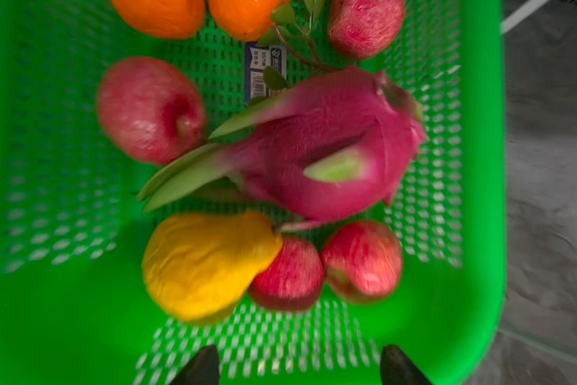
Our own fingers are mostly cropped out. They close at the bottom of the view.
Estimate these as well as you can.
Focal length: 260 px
Measured only along the gripper's pointing direction, how far away from the fingertips is the dragon fruit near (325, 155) in cm?
Answer:
about 7.6 cm
Relative to the TCP, is the dragon fruit off to the right? True or false?
Answer:
true
What vertical offset, in the gripper frame, lies between the dragon fruit and the gripper's approach axis in cm?
Answer:
up: 5.2 cm
